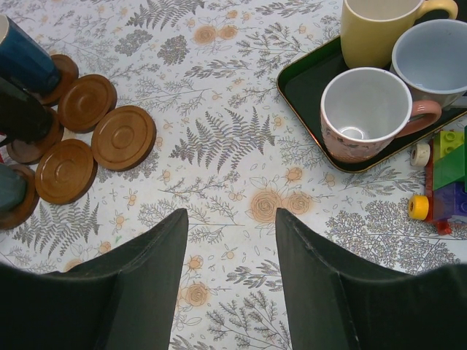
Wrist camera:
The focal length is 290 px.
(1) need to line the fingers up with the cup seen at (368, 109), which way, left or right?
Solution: Right
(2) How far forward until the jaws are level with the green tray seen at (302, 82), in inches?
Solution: 11.3 inches
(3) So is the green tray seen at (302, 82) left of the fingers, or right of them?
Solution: Right
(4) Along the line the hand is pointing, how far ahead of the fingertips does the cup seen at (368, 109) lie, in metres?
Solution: 0.187 metres
